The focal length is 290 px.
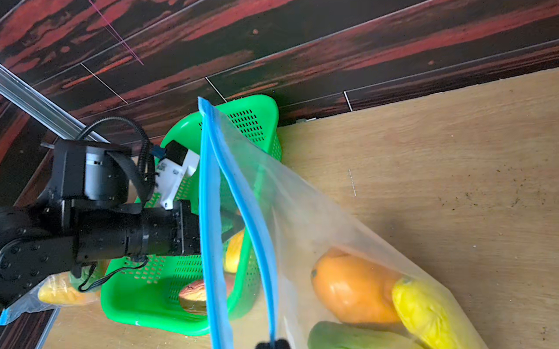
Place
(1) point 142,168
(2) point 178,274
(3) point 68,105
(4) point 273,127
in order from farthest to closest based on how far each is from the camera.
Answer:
(3) point 68,105 > (2) point 178,274 > (4) point 273,127 > (1) point 142,168

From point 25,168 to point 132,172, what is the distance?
0.573 metres

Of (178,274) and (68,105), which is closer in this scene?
(178,274)

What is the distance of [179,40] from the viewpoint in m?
0.482

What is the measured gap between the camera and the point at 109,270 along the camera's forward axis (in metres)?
0.448

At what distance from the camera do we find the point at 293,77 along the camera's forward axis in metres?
0.509

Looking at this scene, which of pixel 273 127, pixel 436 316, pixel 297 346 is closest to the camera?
pixel 297 346

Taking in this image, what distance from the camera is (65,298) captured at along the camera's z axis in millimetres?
518

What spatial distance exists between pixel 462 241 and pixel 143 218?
376 millimetres

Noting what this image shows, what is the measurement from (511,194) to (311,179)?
0.858 ft

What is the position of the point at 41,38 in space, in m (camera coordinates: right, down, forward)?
(-0.439, -0.233, 0.529)

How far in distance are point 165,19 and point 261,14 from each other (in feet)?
0.507

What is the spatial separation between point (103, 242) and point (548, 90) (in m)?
0.576

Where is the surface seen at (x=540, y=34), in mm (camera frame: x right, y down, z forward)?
(327, -162, 393)

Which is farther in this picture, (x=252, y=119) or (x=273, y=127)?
(x=252, y=119)

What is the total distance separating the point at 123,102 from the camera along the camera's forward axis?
63.9 cm

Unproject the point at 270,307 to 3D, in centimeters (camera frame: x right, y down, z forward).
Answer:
(-0.3, 4.1, 9.4)

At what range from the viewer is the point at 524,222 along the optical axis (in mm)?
339

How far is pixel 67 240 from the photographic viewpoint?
0.269 meters

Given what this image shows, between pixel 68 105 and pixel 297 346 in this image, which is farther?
pixel 68 105

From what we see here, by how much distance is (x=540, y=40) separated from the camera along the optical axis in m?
0.397

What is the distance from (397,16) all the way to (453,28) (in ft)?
0.242

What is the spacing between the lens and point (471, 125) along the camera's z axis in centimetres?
42.8
